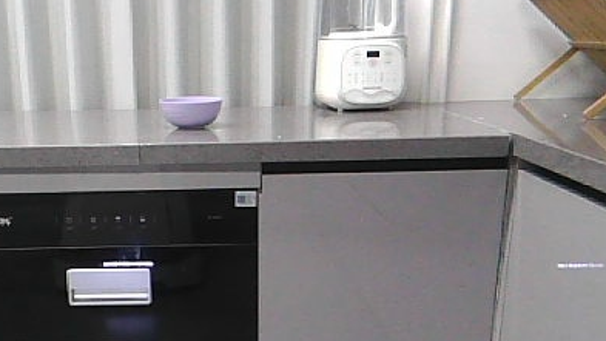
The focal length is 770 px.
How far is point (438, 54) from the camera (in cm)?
195.6
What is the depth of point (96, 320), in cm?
153.9
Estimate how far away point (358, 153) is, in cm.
141.2
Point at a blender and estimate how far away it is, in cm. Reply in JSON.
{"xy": [366, 31], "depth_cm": 180.1}
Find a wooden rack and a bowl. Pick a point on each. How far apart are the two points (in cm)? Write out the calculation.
Wooden rack: at (594, 22), depth ≈ 166.6 cm
Bowl: at (190, 108), depth ≈ 154.7 cm
Difference across the image ≈ 89.2 cm
Depth difference = 166.6 − 154.7 = 11.9 cm
Total distance = √(difference across the image² + depth difference²) = √(89.2² + 11.9²) = 90.0 cm
